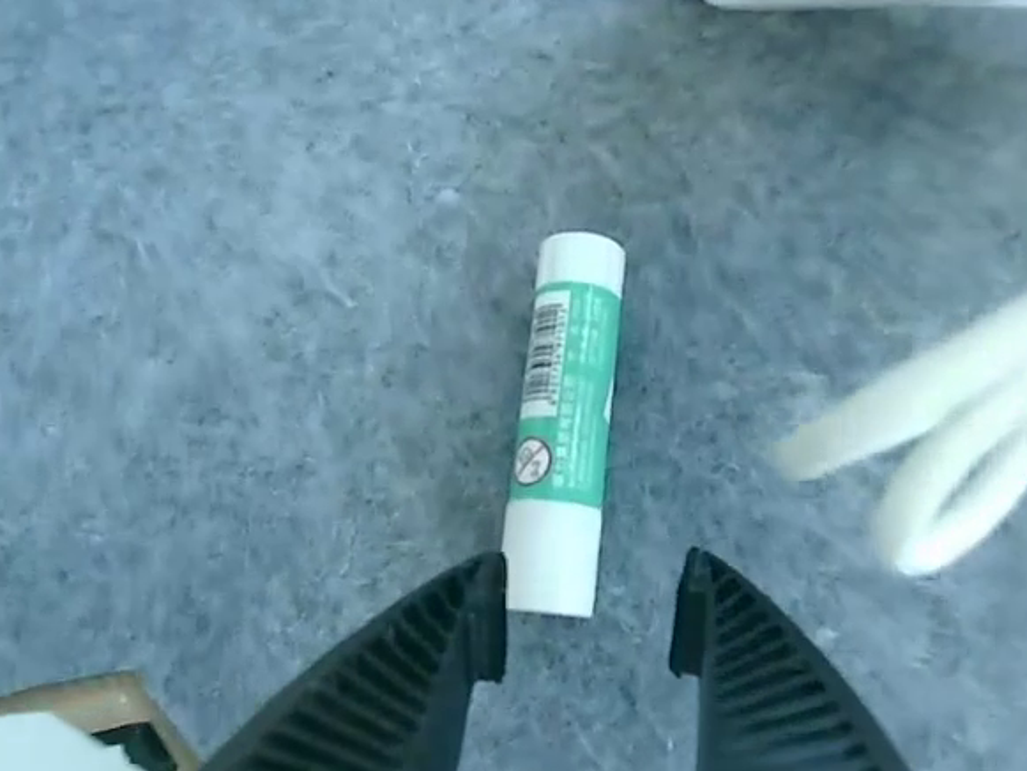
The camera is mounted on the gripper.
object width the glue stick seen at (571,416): 2 centimeters.
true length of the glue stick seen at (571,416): 8 centimeters.
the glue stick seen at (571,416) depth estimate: 16 centimeters.
